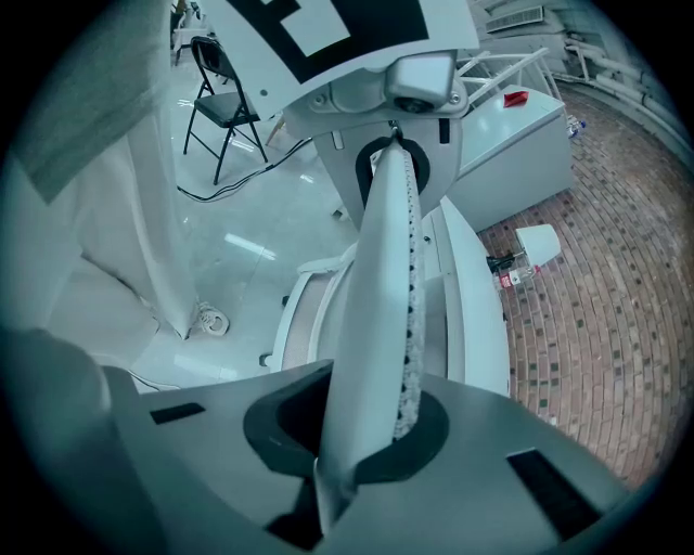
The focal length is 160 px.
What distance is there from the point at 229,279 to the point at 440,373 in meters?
1.188

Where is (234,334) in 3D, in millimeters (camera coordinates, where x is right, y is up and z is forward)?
(-544, -265, 653)

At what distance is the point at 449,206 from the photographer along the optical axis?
0.589 metres

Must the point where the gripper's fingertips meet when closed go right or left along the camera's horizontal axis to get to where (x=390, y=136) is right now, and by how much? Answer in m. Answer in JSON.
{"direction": "right", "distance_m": 0.031}

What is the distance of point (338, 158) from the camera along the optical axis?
96 millimetres

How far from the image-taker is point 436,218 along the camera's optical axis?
61.2 centimetres

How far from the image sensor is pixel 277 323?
2.571 feet

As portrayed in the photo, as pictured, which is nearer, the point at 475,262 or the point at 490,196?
the point at 475,262

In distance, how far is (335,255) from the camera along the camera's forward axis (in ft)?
3.627

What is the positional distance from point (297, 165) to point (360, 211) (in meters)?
1.407

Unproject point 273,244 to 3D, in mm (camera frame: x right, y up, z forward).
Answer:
(-442, 196, 883)

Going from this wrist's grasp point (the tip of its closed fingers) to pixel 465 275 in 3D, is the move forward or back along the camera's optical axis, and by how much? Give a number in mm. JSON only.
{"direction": "forward", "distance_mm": 335}

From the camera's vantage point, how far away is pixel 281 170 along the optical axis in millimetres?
1048

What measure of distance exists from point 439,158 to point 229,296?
0.898m

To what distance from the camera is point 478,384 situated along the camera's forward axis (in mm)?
318

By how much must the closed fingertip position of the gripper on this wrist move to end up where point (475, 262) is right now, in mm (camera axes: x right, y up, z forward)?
(502, 114, 446)

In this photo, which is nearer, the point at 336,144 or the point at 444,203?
the point at 336,144

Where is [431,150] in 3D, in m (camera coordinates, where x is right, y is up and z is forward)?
(0.049, 0.078, 0.078)

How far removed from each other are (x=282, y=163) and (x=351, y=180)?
1382 millimetres

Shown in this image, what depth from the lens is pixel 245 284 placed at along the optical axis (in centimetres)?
74.4

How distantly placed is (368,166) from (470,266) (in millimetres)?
568

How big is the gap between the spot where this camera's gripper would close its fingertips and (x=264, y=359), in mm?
761

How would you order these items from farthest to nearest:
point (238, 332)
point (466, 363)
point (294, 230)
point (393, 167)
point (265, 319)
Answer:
point (294, 230) → point (265, 319) → point (238, 332) → point (466, 363) → point (393, 167)

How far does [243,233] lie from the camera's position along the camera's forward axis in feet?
2.615

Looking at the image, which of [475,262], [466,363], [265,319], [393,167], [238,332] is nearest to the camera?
[393,167]

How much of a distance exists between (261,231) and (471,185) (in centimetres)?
122.9

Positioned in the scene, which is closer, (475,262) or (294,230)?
(475,262)
